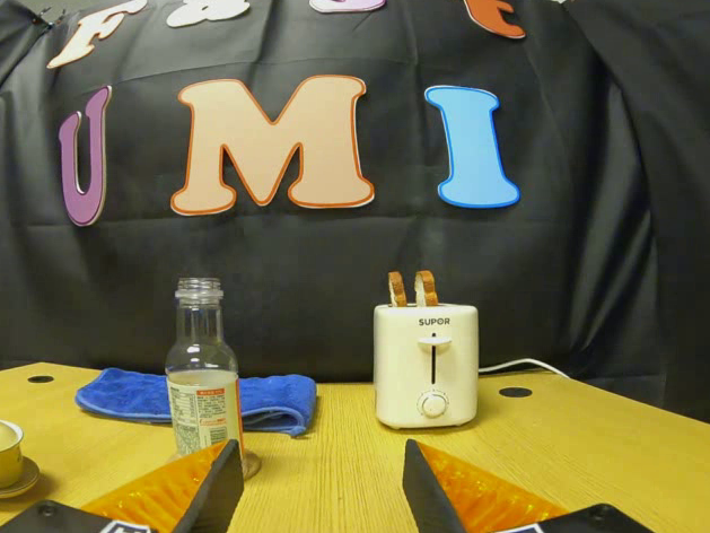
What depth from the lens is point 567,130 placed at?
0.642m

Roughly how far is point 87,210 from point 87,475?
0.627 metres

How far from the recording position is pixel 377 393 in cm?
42.7

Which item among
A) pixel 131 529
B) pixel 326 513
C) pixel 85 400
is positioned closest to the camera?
pixel 131 529

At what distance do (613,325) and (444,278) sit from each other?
38.5 cm

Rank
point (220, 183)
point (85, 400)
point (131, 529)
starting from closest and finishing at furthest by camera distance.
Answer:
point (131, 529), point (85, 400), point (220, 183)

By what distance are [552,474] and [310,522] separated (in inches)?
8.54

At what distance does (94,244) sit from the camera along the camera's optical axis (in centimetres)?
62.3

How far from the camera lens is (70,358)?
0.616 metres

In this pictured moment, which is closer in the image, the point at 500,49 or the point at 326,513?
the point at 326,513

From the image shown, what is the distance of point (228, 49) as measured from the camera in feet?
2.179

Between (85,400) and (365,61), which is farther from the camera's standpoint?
(365,61)

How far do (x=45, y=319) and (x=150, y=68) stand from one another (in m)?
0.729

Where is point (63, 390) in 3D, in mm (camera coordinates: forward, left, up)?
(460, 524, -243)

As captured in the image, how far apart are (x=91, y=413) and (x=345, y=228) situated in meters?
0.541

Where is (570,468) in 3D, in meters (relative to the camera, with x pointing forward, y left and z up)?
(0.245, -0.208, -0.207)

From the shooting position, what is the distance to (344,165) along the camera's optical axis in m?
0.638

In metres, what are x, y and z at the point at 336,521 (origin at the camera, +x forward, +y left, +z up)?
(0.208, 0.010, -0.214)

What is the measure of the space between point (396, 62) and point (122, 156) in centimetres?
62.8

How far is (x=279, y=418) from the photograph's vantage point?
15.77 inches

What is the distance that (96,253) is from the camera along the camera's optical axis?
2.045 feet

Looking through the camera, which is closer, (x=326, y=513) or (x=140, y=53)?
(x=326, y=513)

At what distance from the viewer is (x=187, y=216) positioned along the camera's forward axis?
2.071 feet
